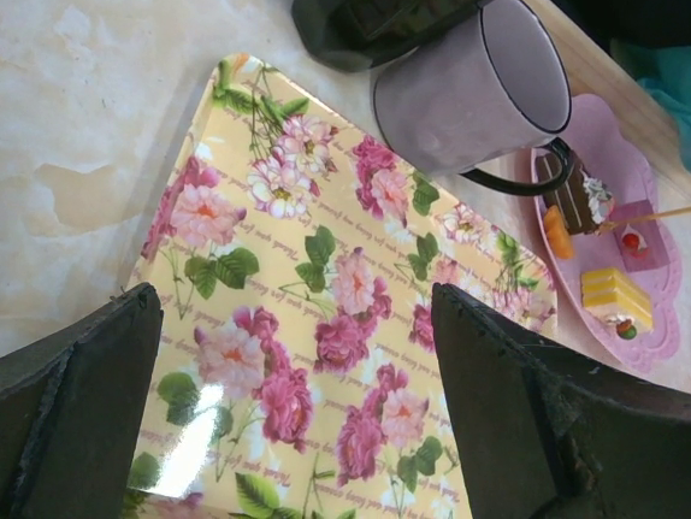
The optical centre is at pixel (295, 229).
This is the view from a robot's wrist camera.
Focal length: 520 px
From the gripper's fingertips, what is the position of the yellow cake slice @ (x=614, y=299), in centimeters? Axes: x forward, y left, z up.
[25.8, -25.2, -3.5]
